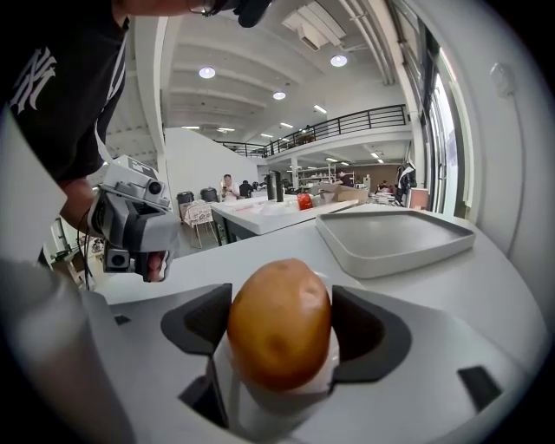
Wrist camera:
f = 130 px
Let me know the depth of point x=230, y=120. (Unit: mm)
5352 mm.
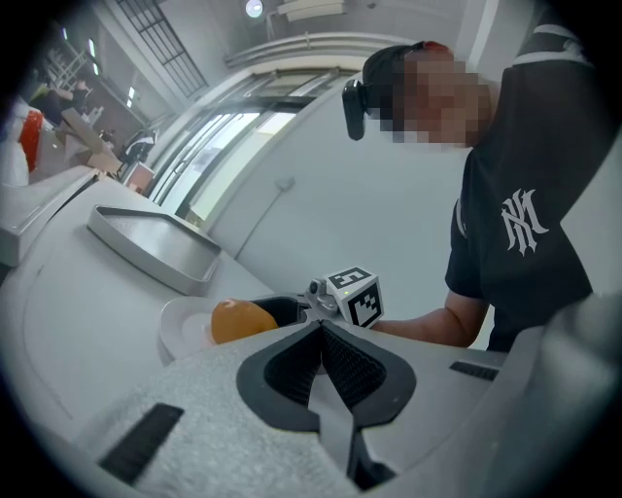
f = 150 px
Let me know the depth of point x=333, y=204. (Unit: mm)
726 mm.
